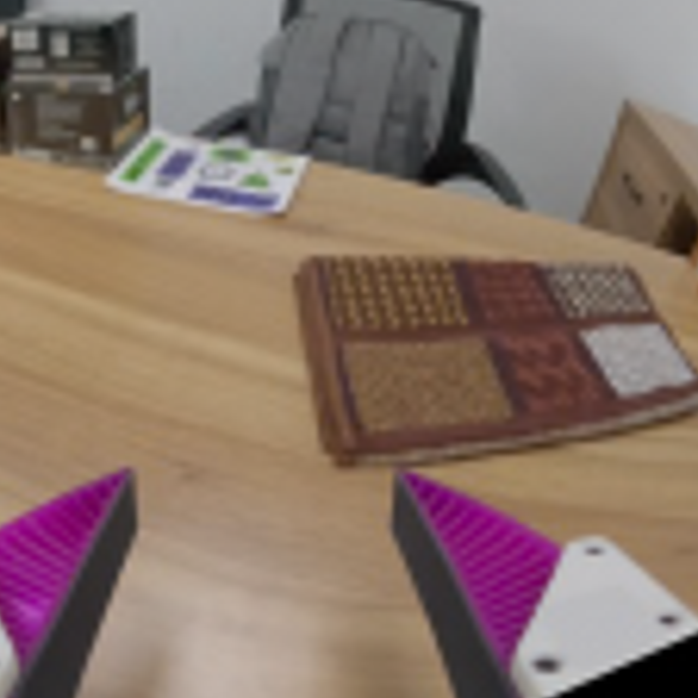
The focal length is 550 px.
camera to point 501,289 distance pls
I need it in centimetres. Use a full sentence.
The estimated depth of point 501,289 from the camera is 45.9 centimetres.
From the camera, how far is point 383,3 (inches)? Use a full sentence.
The camera is separated from point 383,3 by 36.9 inches.
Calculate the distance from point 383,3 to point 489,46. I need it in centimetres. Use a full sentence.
In the real scene, point 383,3 and point 489,46 are separated by 61.9 centimetres, point to point.
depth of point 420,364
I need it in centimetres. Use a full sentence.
The distance from the camera to point 420,364 is 38.3 centimetres.
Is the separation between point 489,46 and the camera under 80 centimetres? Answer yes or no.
No.
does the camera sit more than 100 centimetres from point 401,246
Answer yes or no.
No.
